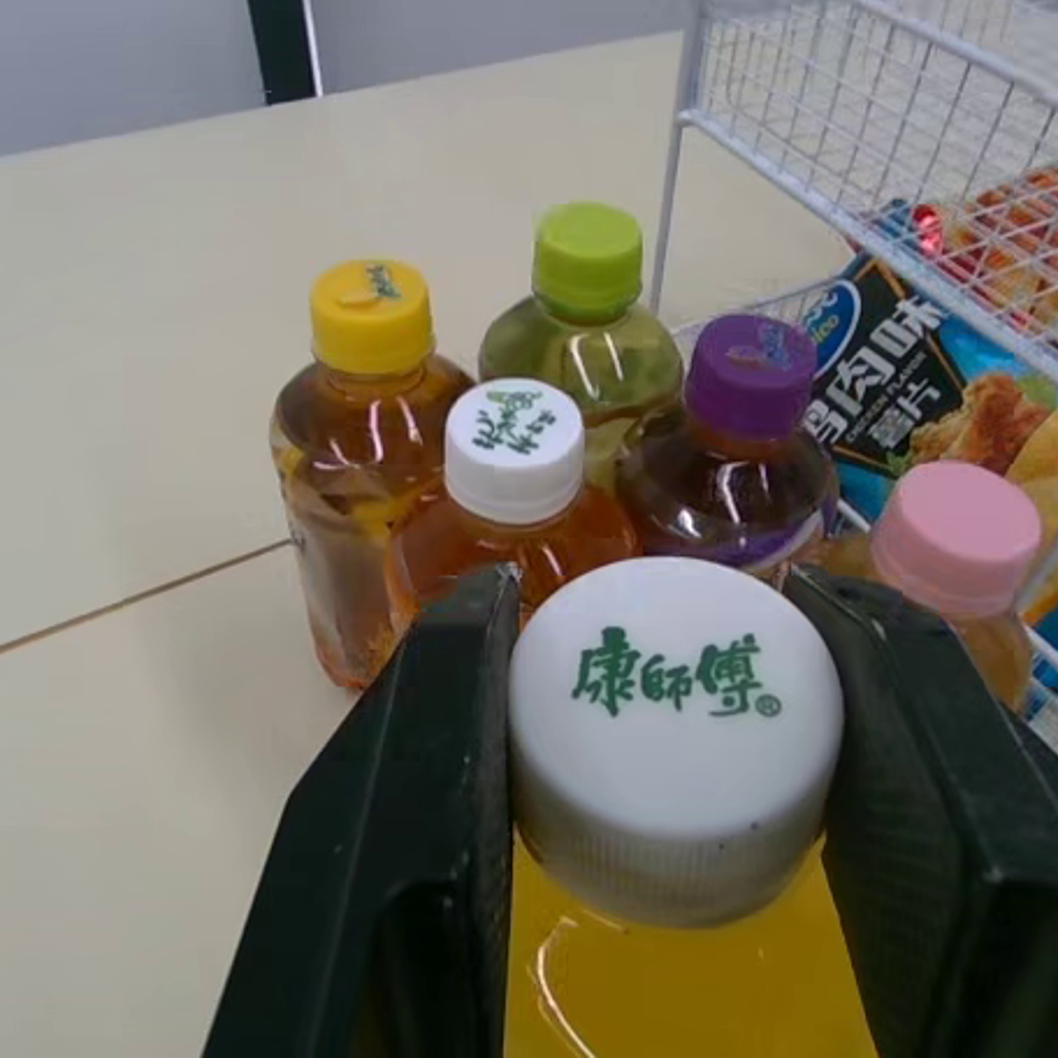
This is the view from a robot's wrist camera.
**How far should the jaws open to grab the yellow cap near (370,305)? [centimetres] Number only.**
3

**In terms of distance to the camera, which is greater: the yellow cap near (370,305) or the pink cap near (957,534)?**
yellow cap

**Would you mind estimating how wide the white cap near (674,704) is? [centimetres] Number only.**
3

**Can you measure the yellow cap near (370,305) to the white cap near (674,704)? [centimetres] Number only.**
17

